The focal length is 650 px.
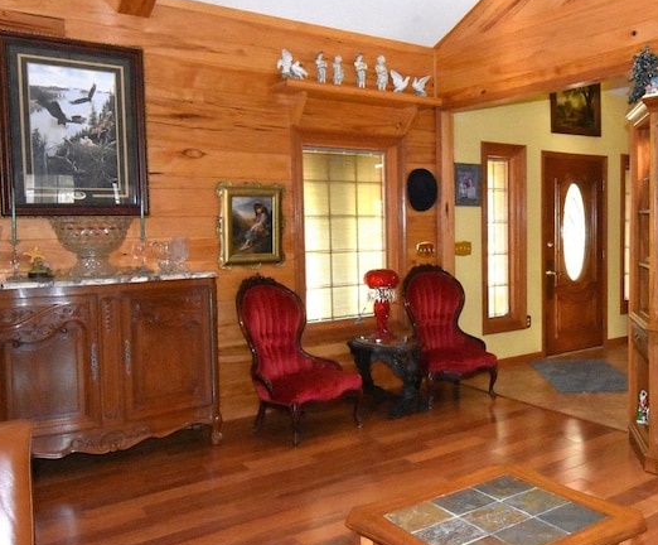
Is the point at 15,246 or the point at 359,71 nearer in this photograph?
the point at 15,246

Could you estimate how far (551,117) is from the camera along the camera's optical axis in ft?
21.5

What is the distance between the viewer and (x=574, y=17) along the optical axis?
4.46 metres

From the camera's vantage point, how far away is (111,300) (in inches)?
147

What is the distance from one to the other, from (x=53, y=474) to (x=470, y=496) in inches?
104

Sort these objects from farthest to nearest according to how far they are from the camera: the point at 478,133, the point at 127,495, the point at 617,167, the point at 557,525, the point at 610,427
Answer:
the point at 617,167, the point at 478,133, the point at 610,427, the point at 127,495, the point at 557,525

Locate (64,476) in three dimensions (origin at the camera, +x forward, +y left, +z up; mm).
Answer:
(3782, 1521, -1172)

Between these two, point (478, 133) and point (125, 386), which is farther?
point (478, 133)

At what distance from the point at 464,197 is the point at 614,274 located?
8.01 ft

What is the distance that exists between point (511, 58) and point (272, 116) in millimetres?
1906

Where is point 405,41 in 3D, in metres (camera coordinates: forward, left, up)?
(5.43, -0.65, 1.96)

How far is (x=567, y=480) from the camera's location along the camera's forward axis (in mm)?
3523

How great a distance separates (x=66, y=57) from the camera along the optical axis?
4.00m

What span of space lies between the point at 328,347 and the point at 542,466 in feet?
6.50

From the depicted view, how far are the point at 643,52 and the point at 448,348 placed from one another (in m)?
2.62

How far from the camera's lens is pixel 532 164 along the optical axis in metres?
6.45

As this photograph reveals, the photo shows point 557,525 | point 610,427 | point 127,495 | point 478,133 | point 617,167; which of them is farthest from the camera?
point 617,167

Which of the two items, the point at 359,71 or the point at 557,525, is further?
the point at 359,71

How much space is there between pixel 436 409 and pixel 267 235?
72.4 inches

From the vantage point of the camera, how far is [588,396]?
517 centimetres

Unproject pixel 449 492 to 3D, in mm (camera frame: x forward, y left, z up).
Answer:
(2245, -417, -761)

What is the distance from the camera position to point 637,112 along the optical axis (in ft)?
12.1

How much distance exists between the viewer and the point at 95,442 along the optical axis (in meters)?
3.72
